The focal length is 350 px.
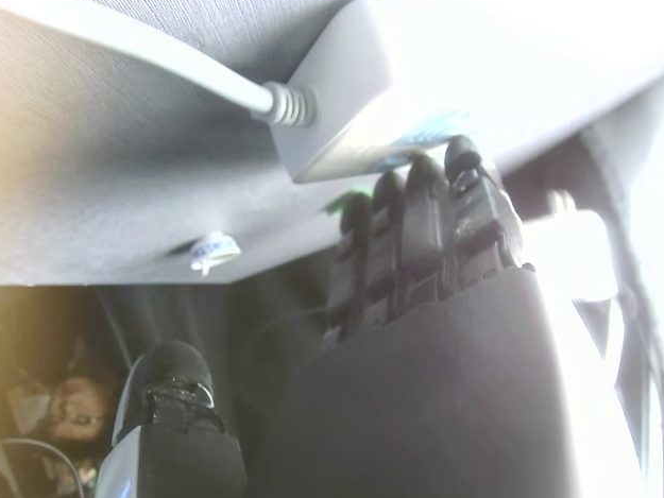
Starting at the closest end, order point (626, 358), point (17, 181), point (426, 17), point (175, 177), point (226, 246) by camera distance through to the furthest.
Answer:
point (426, 17) < point (17, 181) < point (175, 177) < point (226, 246) < point (626, 358)

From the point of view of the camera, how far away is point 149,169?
16.3 cm

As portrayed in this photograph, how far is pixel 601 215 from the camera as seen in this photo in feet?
1.910

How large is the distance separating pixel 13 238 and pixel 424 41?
0.203 m

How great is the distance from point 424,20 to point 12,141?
12.9 cm

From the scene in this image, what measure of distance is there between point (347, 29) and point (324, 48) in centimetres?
1.1

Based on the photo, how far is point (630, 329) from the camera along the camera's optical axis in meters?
0.553

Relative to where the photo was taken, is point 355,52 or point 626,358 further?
point 626,358

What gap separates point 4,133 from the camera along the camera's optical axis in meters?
0.108

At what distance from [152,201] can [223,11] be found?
13.0 centimetres

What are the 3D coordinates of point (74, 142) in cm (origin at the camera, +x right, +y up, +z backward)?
(-8.7, 3.6, -12.5)

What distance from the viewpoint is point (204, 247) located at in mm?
302

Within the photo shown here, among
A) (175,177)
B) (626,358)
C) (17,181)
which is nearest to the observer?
(17,181)

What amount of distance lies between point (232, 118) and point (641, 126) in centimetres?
56.4

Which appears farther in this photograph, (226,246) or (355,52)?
(226,246)

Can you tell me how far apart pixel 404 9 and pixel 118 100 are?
90 millimetres

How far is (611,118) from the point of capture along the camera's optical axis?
0.491 m

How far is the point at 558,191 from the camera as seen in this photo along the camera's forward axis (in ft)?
2.098

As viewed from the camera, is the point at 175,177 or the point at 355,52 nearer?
the point at 355,52

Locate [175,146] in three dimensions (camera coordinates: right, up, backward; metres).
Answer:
(-0.064, 0.042, -0.151)

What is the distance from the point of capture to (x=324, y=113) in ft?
0.385

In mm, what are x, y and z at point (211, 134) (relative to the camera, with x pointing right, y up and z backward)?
(-50, 48, -152)

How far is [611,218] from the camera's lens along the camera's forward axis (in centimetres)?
57.0
